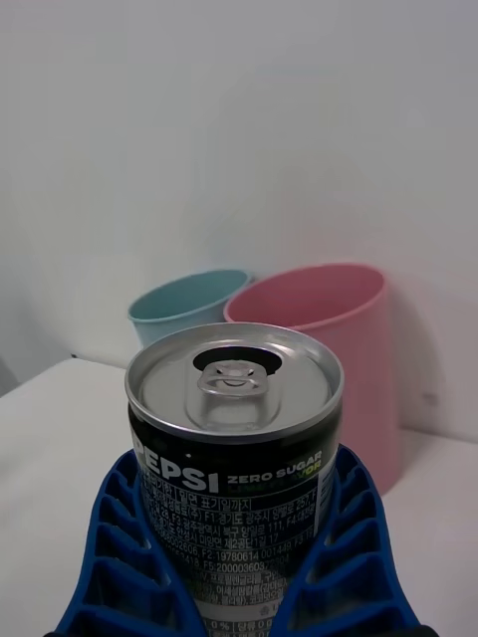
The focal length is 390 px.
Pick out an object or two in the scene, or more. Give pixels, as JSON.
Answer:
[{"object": "can", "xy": [234, 438]}]

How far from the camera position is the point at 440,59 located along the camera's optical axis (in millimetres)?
303

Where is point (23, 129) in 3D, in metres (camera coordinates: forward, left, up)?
(0.684, 0.374, 0.340)

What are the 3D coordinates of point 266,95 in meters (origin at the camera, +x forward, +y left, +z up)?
(0.398, -0.032, 0.233)

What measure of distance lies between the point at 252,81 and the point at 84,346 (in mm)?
709

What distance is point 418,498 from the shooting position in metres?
0.39

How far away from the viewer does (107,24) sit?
477 mm

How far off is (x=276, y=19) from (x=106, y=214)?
15.83 inches

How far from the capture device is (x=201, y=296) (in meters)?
0.57

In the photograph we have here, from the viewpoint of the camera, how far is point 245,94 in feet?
1.35

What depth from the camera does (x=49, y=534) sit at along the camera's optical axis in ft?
1.55

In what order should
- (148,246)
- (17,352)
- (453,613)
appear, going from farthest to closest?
(17,352) → (148,246) → (453,613)

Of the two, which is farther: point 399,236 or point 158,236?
point 158,236

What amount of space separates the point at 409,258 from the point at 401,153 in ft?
0.33

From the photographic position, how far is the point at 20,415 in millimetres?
778

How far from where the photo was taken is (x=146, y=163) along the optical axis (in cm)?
54.6

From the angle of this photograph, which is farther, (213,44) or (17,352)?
(17,352)

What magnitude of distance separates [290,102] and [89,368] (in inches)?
28.60
